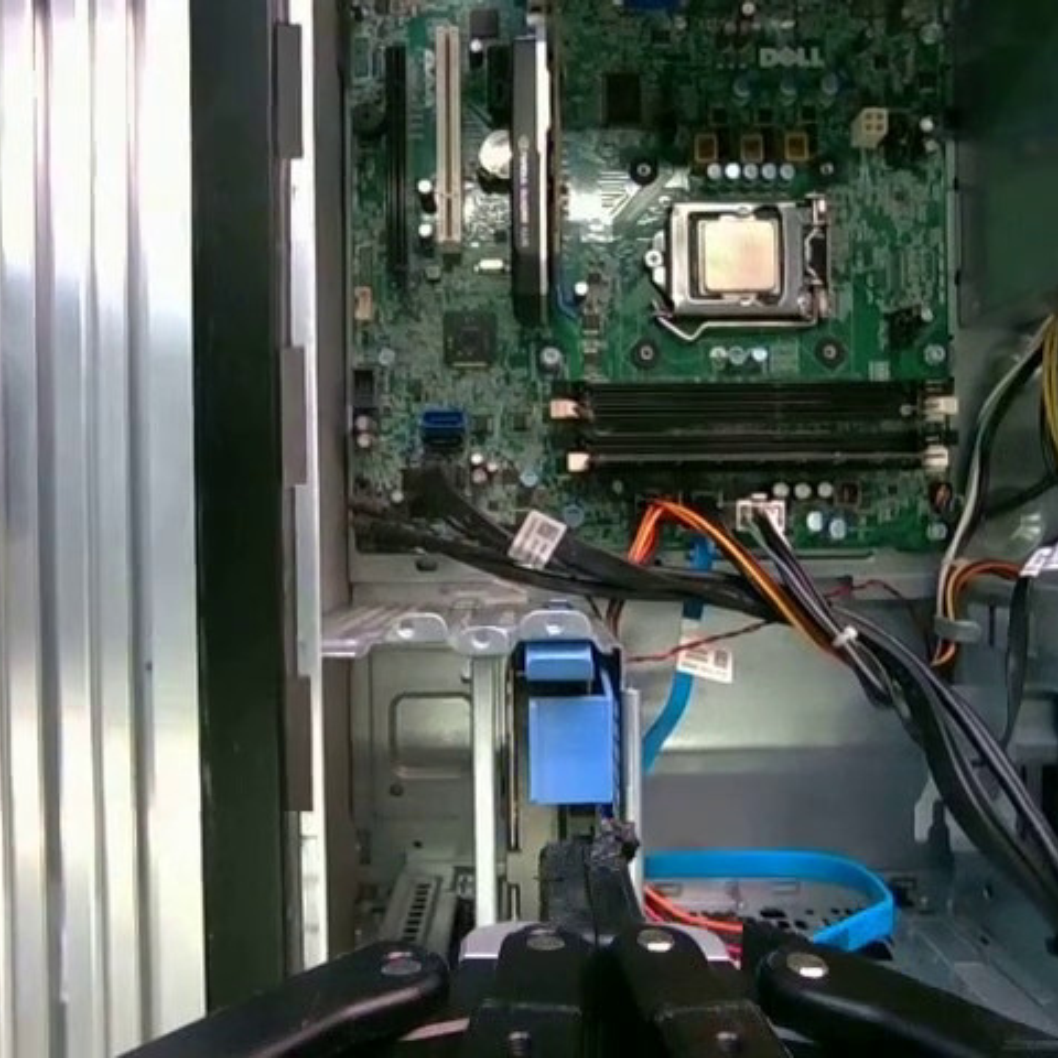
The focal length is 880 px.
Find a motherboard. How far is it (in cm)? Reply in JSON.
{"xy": [651, 221], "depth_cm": 35.3}
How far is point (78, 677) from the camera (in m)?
0.373
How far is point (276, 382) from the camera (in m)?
0.197
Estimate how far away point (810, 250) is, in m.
0.350
